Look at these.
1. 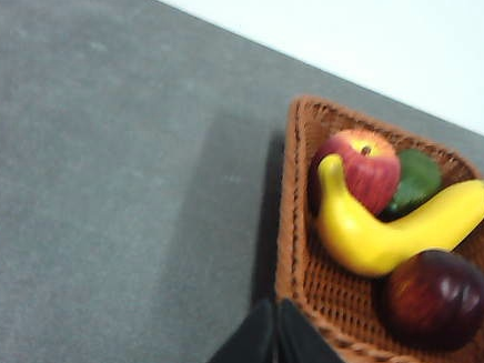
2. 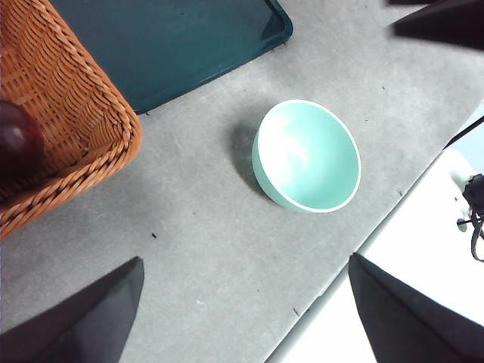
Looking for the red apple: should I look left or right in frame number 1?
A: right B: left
A
